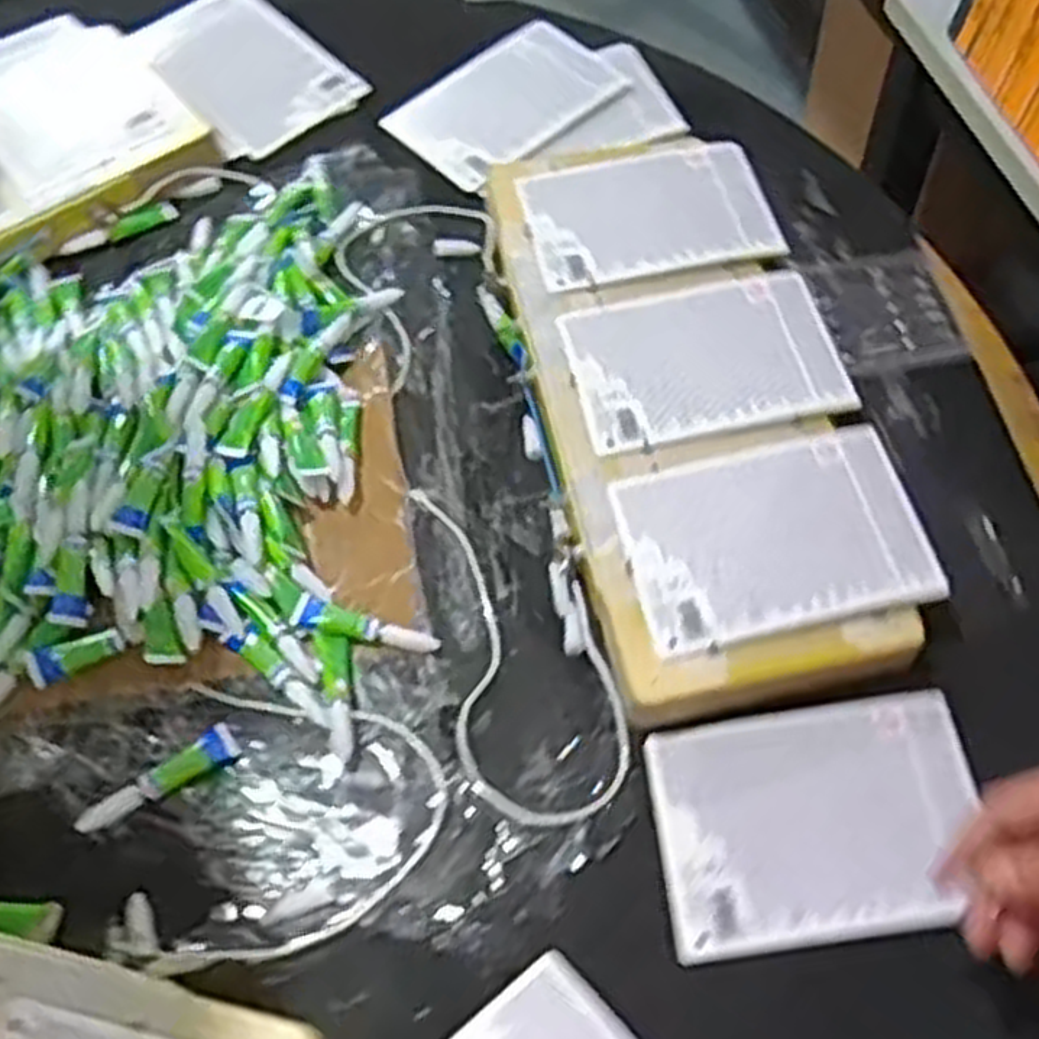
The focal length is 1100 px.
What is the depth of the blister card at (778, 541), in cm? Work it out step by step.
Edges: (627, 573), (913, 507)
True span ≈ 16.9 cm
Span in pixels = sqrt((913 - 627)^2 + (573 - 507)^2) = 294 px
Distance from the camera = focal length * true span / span in pixels = 1100 * 16.9 / 294 = 63.2 cm
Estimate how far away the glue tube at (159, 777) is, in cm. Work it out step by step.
Edges: (79, 833), (233, 735)
True span ≈ 9.6 cm
Span in pixels = sqrt((233 - 79)^2 + (833 - 735)^2) = 183 px
Distance from the camera = focal length * true span / span in pixels = 1100 * 9.6 / 183 = 57.7 cm
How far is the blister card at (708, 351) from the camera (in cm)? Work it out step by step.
Edges: (576, 394), (833, 340)
True span ≈ 16.8 cm
Span in pixels = sqrt((833 - 576)^2 + (394 - 340)^2) = 263 px
Distance from the camera = focal length * true span / span in pixels = 1100 * 16.8 / 263 = 70.3 cm
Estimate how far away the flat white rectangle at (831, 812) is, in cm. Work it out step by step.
Edges: (656, 842), (977, 791)
True span ≈ 17.1 cm
Span in pixels = sqrt((977 - 656)^2 + (842 - 791)^2) = 325 px
Distance from the camera = focal length * true span / span in pixels = 1100 * 17.1 / 325 = 57.9 cm
